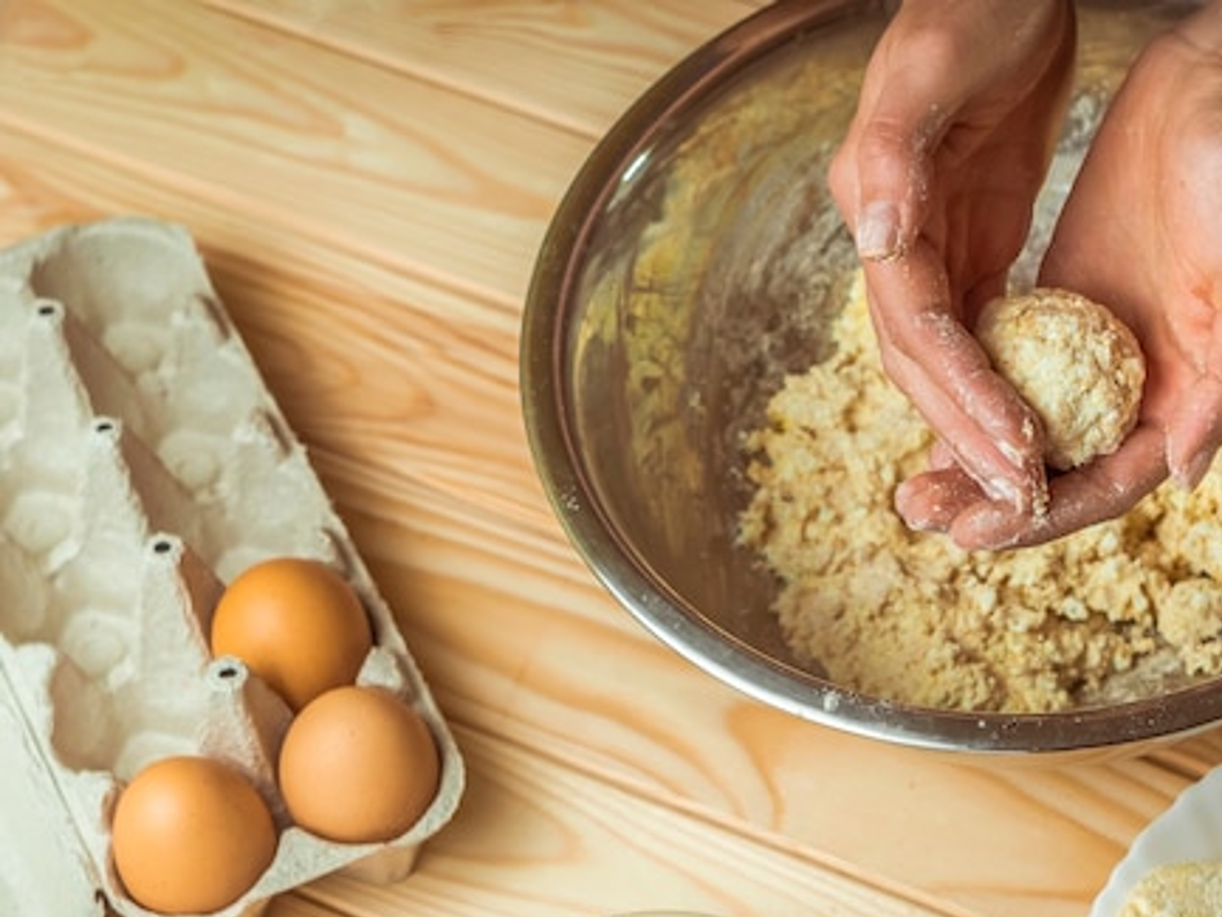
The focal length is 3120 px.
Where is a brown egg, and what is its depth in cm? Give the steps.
Location: (190, 836)
Edge pixels: (111, 853), (275, 822)
Span in the image = √((275 - 111)² + (853 - 822)²) = 167 px
Real span ≈ 4.5 cm
Depth = focal length · real span / span in the image = 3120 · 4.5 / 167 = 84.1 cm
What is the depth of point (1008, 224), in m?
0.93
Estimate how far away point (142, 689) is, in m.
0.90
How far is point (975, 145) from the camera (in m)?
0.90
